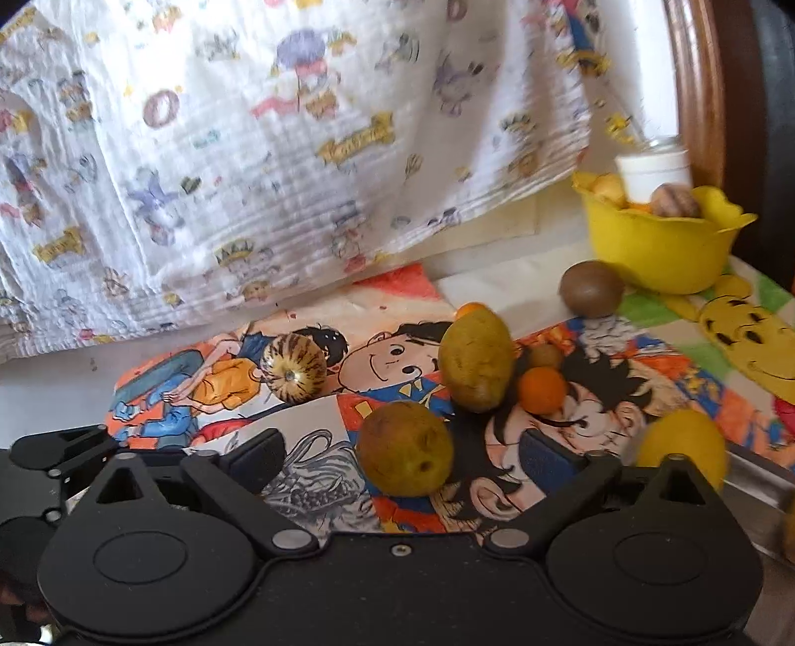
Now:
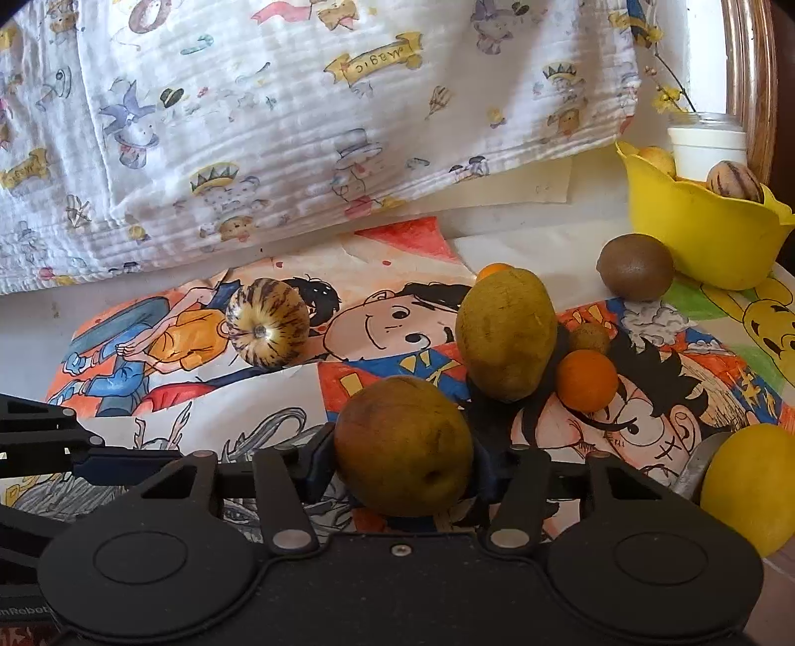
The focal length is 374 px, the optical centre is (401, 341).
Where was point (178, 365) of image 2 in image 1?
[220, 406]
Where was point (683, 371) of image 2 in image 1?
[632, 373]
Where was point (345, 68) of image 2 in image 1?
[332, 152]
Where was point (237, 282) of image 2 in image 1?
[259, 333]
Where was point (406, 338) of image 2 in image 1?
[403, 370]
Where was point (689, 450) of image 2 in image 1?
[633, 436]
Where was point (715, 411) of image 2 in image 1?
[659, 403]
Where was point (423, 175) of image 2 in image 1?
[406, 231]
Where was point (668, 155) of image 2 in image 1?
[618, 181]
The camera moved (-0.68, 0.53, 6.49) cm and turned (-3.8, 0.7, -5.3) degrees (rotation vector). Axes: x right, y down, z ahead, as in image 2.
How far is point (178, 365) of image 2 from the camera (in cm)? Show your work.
In image 1: (220, 406)
Lens distortion: too large to triangulate
Estimated depth ≈ 22.3 cm
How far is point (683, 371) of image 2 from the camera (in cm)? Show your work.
In image 1: (632, 373)
Lens distortion: too large to triangulate
Estimated depth ≈ 18.6 cm
